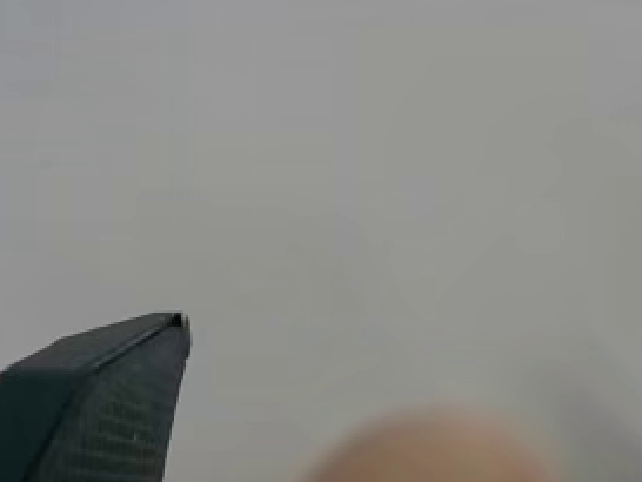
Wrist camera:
**Question:** Determine whether the surface at column 170, row 318 is located at a distance greater than 20cm from the camera.
Options: Yes | No
**Answer:** No

**Question:** How far from the camera would you say the surface at column 154, row 396 is?
Options: 9.3cm | 83.6cm | 19.4cm | 40.3cm
**Answer:** 9.3cm

**Question:** What depth would a depth sensor at the camera report for the surface at column 85, row 454?
Options: 5.2cm | 15.3cm | 7.5cm | 10.7cm
**Answer:** 7.5cm

**Question:** I want to know how far the surface at column 123, row 443 is from the camera.
Options: 8.3cm | 13.0cm
**Answer:** 8.3cm

